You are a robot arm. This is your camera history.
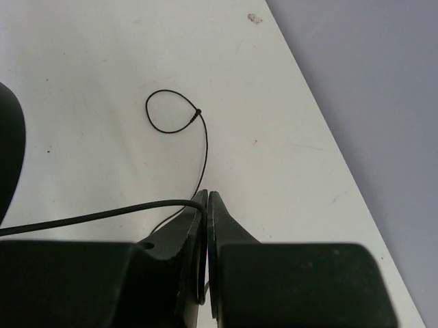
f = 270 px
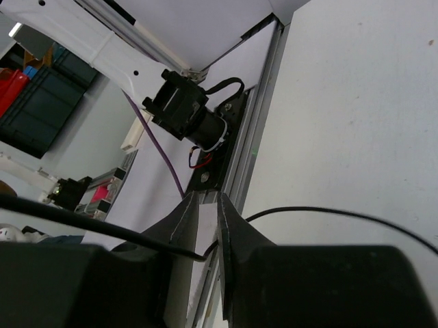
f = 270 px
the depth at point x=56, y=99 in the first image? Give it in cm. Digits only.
34.9
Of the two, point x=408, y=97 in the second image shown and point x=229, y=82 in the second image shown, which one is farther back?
point x=229, y=82 in the second image shown
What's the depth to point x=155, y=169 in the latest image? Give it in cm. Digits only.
66.3
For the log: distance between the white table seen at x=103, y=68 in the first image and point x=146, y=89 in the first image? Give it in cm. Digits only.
6.7
